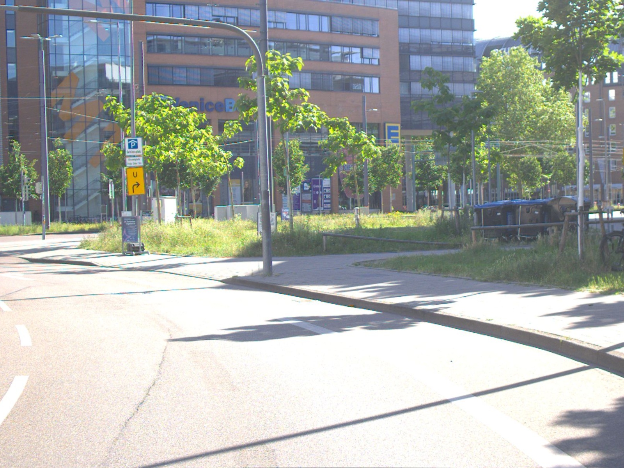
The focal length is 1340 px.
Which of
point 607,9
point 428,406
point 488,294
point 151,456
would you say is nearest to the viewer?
point 151,456

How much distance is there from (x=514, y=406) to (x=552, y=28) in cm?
1496

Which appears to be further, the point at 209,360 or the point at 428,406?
the point at 209,360

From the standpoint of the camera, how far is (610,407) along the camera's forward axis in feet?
32.8

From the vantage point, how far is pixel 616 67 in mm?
23617

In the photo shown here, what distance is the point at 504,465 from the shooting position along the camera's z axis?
25.9ft

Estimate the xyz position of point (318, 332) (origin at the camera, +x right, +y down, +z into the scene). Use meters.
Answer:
(0.09, 1.21, 16.45)

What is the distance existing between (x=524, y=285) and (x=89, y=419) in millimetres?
12739

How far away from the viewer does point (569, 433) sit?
891 centimetres

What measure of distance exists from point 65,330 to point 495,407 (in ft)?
27.7

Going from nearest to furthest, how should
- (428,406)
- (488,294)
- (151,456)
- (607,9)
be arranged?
(151,456), (428,406), (488,294), (607,9)

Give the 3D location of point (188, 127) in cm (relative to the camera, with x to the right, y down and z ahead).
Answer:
(-518, -447, 5642)

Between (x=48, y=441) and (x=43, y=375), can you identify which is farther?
(x=43, y=375)

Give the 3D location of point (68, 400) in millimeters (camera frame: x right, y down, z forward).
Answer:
(-1932, 1315, 10659)

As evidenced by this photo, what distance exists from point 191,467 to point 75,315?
38.8 feet

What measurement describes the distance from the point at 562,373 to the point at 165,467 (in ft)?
16.7

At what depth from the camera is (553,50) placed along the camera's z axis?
23759 mm

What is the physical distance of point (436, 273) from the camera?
25.8m

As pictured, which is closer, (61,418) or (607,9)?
(61,418)

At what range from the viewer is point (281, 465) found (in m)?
7.90

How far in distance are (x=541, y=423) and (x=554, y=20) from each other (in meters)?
15.6

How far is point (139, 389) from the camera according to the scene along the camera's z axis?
11.3 m

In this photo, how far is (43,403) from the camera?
1044cm
